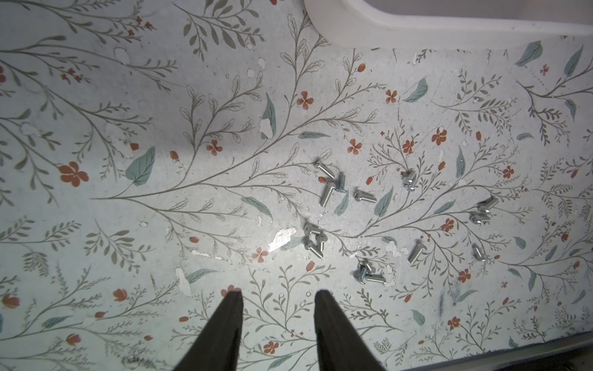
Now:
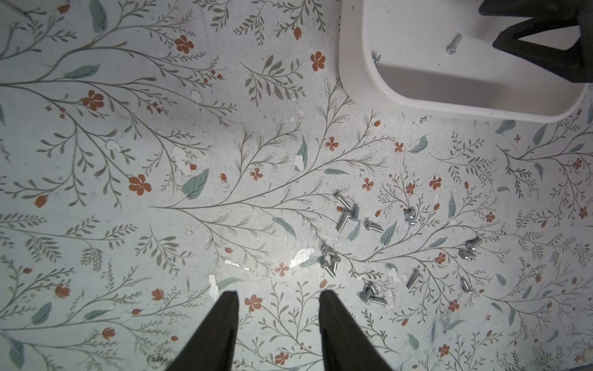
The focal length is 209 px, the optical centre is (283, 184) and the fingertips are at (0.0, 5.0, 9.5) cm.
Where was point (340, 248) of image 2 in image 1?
[326, 225]
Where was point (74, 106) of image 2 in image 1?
out of view
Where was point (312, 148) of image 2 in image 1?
[280, 109]
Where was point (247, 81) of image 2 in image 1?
[185, 28]
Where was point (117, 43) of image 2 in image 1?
out of view
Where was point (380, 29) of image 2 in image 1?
out of view
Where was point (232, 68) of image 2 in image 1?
[163, 12]
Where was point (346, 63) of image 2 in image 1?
out of view
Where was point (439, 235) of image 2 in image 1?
[446, 199]
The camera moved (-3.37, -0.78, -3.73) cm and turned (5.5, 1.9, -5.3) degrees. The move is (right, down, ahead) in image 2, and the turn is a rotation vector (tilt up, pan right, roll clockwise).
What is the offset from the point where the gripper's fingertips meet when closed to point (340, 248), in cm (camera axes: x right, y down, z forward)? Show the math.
Match in image 1: (326, 225)
Lens distortion: small
With the camera's turn undone = (326, 225) rotated by (-5.5, -1.9, 5.3) degrees = (315, 250)
Disparity in x = 315 − 340 = -25 px
Pixels from centre = 315 − 283 = 32 px
Depth = (focal length × move right − pixels from centre × move ahead) / disparity = (209 × (-3.37) − 32 × (-3.73)) / (-25) = (-704.33 − (-119.36)) / (-25) = -584.97 / (-25) = 23.4 cm
Right of the camera ≈ 6.4 cm
Down from the camera ≈ 6.8 cm
Offset = (right, down, depth) − fingertips = (6.4, 6.8, 23.4) − (0.0, 5.0, 9.5) = (6.4, 1.8, 13.9) cm
Is that point where the fingertips would close? no
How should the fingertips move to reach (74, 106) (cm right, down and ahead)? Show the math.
Match in image 1: out of view, so can't triangulate
Depth ≈ 17.6 cm
Right of the camera ≈ -17.7 cm
Down from the camera ≈ -6.2 cm
Offset = (right, down, depth) − fingertips = (-17.7, -6.2, 17.6) − (0.0, 5.0, 9.5) = (-17.7, -11.2, 8.1) cm
Is that point where the fingertips would close? no
